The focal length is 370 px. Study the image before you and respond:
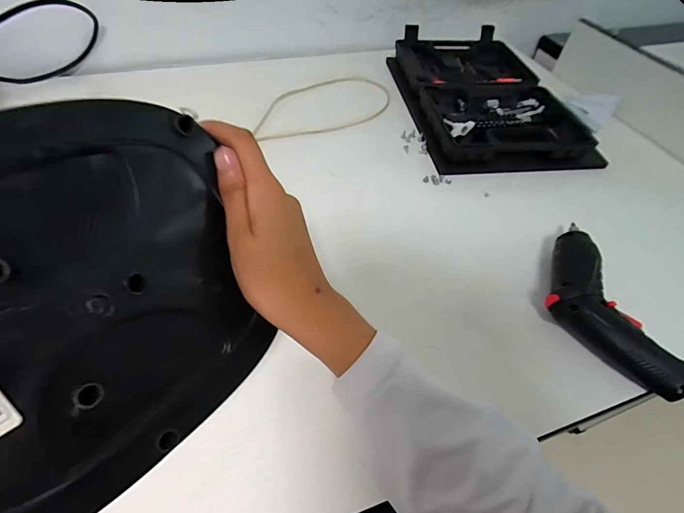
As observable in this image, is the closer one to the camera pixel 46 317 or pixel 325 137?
pixel 46 317

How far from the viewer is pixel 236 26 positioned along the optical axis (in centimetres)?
64.5

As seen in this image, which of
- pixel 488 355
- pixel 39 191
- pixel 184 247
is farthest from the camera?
pixel 488 355

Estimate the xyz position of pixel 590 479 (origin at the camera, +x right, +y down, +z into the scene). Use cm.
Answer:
(83.1, 74.7, 123.8)

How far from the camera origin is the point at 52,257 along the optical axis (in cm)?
17.3

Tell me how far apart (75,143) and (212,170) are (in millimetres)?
68

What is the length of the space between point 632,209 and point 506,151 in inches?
23.03

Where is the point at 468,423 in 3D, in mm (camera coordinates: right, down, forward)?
(74, 98, 217)

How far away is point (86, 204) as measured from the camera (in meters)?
0.182

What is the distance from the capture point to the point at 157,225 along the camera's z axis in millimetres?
207

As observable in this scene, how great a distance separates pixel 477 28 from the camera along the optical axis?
0.743m

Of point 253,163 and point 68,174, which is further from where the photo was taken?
point 253,163

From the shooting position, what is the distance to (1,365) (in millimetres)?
159

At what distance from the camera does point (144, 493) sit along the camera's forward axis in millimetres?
258

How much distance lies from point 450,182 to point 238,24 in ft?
1.550

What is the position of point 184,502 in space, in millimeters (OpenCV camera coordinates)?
(-112, 175, 263)

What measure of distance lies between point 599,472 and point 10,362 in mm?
1608

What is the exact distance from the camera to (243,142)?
0.226m

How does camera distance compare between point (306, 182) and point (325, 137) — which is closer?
point (306, 182)

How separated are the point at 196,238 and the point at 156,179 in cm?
3.9

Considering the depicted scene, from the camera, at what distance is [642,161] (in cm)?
67.1

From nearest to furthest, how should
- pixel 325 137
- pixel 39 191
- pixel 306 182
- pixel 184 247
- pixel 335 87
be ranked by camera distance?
pixel 39 191
pixel 184 247
pixel 306 182
pixel 325 137
pixel 335 87

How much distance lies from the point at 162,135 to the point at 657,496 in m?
1.547
